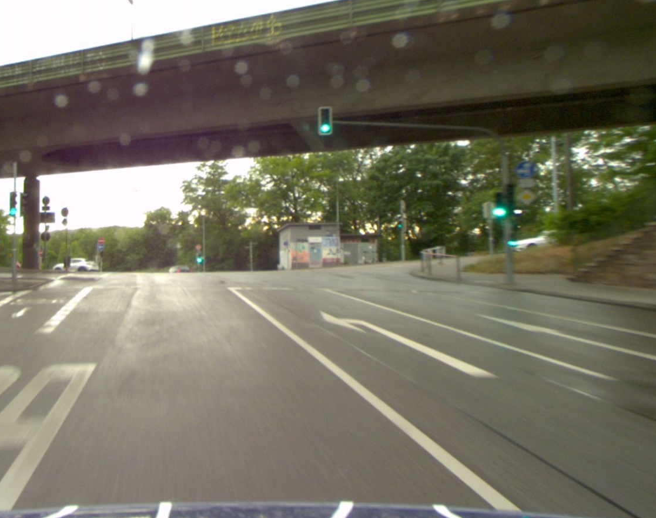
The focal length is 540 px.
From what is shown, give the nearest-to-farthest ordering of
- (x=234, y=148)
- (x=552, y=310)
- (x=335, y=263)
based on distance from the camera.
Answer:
1. (x=552, y=310)
2. (x=234, y=148)
3. (x=335, y=263)

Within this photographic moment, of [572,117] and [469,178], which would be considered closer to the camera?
[572,117]

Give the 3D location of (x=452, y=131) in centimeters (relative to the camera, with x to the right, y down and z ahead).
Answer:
(479, -543, 2505)

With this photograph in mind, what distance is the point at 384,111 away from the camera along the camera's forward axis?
766 inches

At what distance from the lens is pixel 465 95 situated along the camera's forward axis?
62.9 ft

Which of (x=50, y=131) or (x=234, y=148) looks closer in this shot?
(x=50, y=131)

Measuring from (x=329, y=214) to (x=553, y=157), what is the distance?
72.2 ft

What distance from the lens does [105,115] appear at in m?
20.8

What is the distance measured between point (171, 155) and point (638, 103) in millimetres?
18562

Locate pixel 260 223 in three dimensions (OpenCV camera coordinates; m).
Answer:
(-8.35, -4.18, 63.30)

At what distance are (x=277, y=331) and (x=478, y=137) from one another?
58.9 feet

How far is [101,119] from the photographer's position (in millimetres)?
20787

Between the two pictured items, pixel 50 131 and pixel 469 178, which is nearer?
pixel 50 131

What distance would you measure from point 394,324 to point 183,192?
65.3m

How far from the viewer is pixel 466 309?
15.0 m

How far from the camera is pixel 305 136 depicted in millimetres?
21815

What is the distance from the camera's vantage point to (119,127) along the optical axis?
20693 millimetres

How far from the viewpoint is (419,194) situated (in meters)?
63.0

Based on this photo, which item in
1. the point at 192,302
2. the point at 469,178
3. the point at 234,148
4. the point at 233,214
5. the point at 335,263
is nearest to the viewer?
the point at 192,302

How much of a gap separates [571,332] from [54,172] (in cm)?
2551

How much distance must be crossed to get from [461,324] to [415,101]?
9.89 m

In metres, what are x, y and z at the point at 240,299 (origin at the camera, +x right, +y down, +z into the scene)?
(-2.45, 1.09, 14.49)

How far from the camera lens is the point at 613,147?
33920 mm
